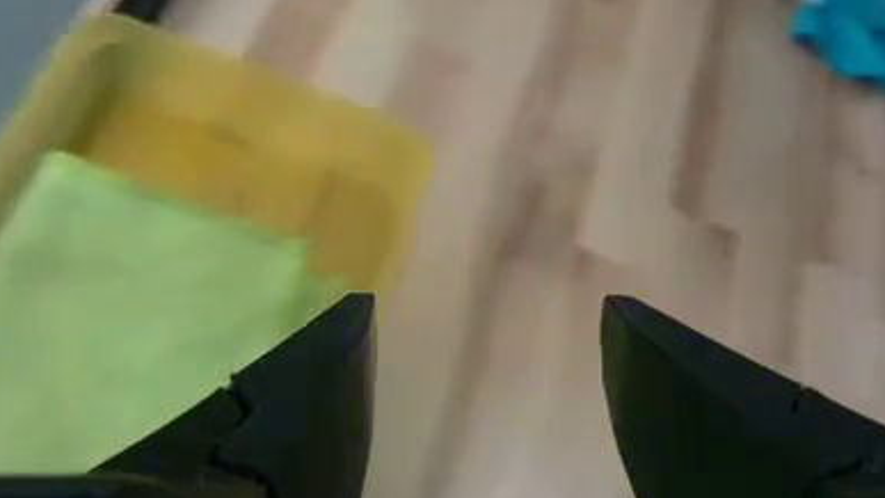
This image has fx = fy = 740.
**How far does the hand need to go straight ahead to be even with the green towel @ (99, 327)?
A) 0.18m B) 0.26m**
A

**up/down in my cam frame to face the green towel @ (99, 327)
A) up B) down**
B

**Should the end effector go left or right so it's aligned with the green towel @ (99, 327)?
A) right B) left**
B

